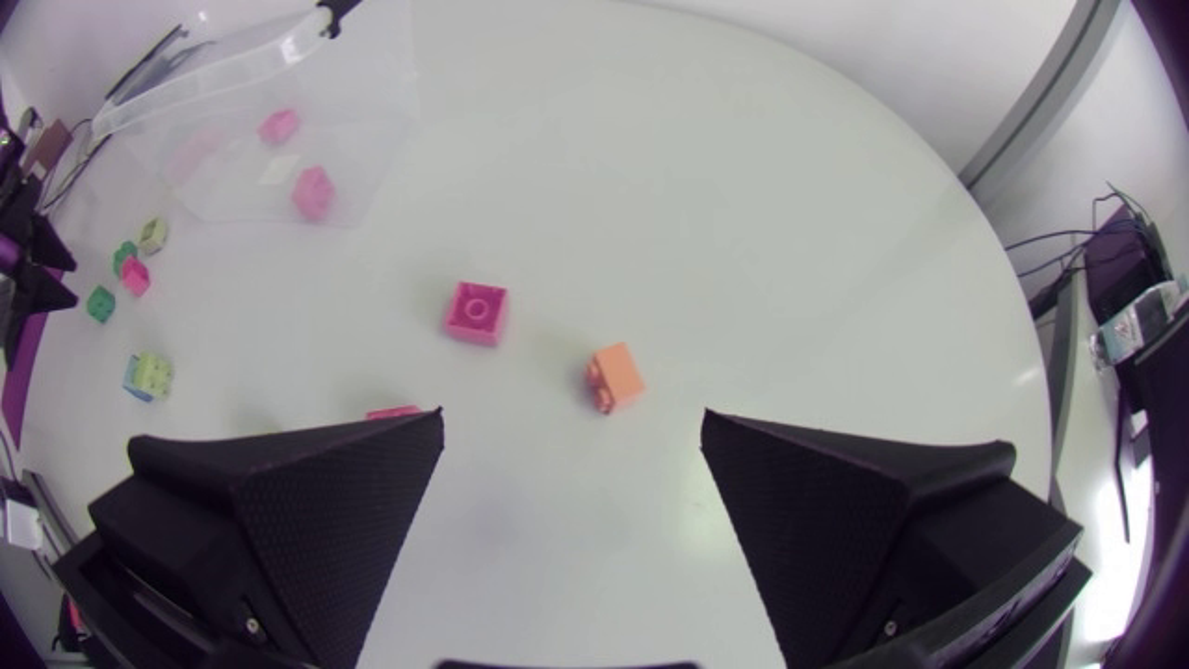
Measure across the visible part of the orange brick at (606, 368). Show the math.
Actual span ≈ 3.3 cm
Edges: (597, 350), (625, 404)
Span in the image = √((625 - 597)² + (404 - 350)²) = 61 px
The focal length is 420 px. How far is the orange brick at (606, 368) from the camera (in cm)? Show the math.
Depth = focal length × actual span / span in the image = 420 × 3.3 / 61 = 22.7 cm
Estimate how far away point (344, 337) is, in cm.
25.8
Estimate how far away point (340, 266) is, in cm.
28.2
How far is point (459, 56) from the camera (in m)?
0.411
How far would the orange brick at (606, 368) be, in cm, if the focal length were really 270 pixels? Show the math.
Depth = focal length × actual span / span in the image = 270 × 3.3 / 61 = 14.6 cm
